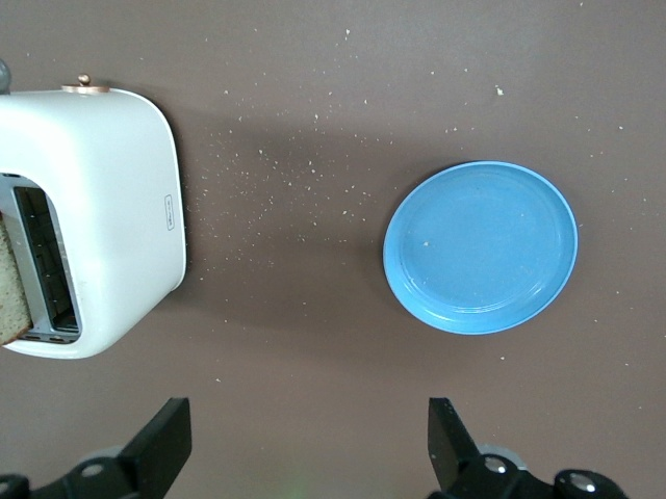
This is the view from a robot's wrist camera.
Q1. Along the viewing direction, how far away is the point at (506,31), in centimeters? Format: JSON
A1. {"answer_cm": 36.3}

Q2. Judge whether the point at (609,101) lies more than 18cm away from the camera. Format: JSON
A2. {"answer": true}

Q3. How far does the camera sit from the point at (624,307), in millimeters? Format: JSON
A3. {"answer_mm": 457}

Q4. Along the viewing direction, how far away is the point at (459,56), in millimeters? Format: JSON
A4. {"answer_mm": 375}

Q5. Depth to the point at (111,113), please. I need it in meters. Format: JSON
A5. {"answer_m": 0.340}

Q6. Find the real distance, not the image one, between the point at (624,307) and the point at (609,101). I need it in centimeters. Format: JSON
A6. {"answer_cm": 23.2}

